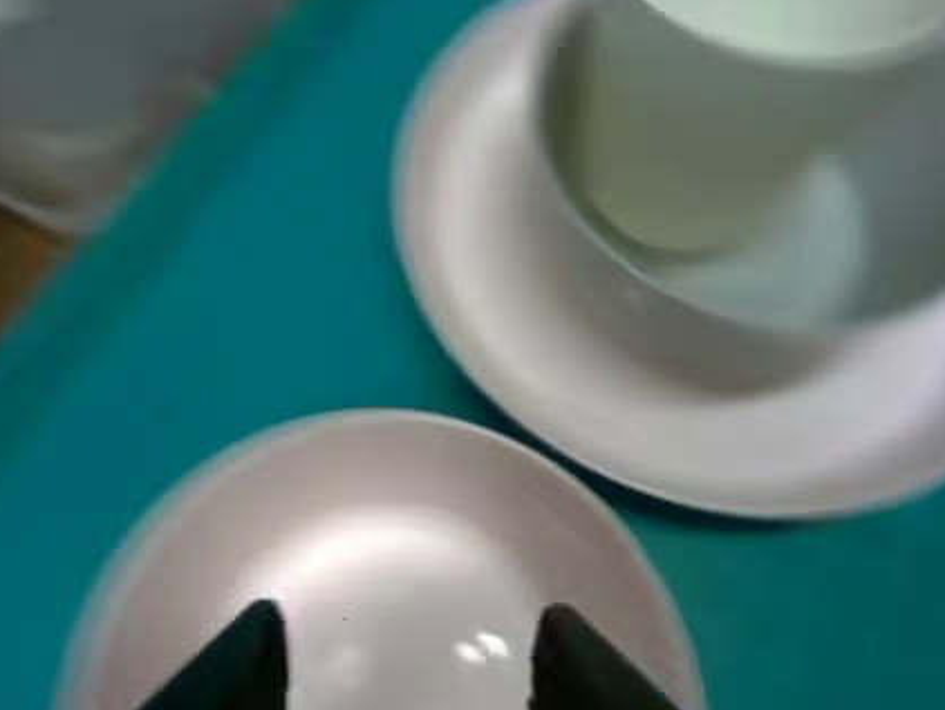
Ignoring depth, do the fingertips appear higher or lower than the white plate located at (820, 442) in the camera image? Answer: lower
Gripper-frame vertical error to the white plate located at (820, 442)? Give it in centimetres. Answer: down by 2.4 centimetres
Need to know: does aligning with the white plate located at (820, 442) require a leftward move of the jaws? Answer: nope
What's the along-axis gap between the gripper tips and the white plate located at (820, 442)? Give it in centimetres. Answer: 9.6 centimetres
